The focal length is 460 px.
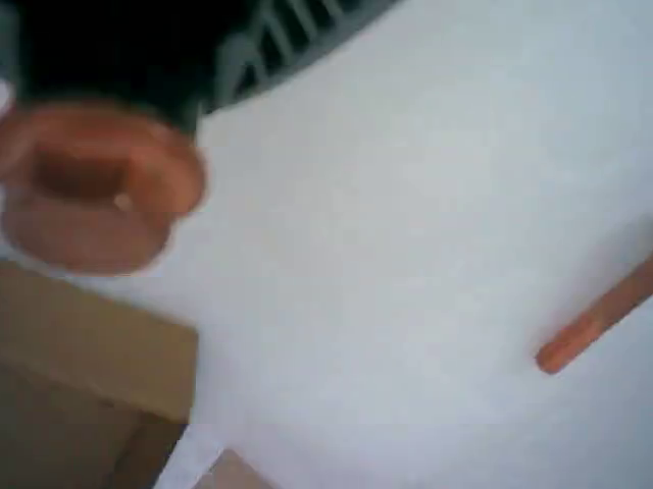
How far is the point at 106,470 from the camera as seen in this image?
0.786ft

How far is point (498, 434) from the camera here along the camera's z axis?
25.3 centimetres

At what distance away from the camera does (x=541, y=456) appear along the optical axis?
247mm

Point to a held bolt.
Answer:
(93, 188)

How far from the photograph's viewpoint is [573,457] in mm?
247

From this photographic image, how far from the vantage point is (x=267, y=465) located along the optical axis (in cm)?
24.2

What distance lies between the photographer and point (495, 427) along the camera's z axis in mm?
255

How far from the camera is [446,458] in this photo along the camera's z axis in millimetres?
246

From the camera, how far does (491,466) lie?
24.4cm
